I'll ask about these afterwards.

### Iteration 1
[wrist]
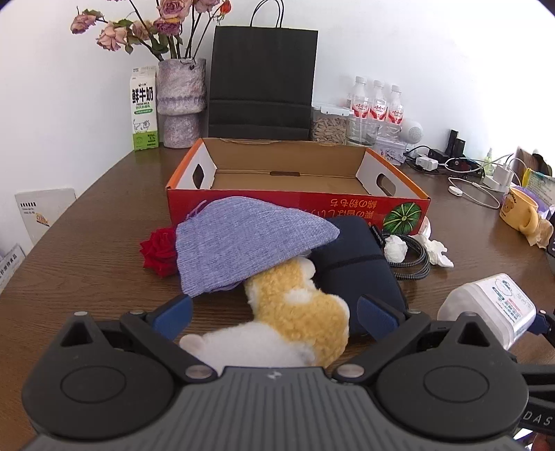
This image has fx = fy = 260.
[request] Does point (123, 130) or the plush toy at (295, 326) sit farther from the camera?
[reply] point (123, 130)
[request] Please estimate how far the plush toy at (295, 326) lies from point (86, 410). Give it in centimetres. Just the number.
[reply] 13.3

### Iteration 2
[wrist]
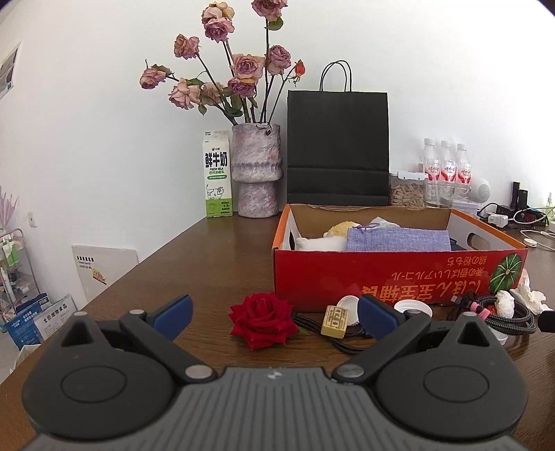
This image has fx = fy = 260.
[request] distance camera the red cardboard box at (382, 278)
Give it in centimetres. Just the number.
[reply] 24.0
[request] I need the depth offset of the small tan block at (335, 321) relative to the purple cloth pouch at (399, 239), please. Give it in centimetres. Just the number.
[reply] -7.8
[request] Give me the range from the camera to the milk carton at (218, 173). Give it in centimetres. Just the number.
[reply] 66.8
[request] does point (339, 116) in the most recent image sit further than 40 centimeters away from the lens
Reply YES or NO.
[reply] YES
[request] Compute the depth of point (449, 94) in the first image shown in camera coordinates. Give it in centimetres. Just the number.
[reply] 66.9
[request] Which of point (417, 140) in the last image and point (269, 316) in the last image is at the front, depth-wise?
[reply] point (269, 316) in the last image
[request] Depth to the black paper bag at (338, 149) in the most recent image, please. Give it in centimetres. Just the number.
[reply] 59.8
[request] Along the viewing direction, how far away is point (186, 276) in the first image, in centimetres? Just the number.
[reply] 22.3
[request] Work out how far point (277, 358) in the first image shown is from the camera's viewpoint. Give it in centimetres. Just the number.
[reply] 14.4
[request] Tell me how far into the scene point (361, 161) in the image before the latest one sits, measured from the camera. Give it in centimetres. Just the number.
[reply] 50.2
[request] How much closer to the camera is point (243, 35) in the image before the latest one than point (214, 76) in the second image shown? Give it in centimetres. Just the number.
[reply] 18.9
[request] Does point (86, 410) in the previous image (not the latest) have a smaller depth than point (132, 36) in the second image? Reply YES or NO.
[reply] YES
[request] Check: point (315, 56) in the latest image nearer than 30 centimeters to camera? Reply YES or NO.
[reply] NO
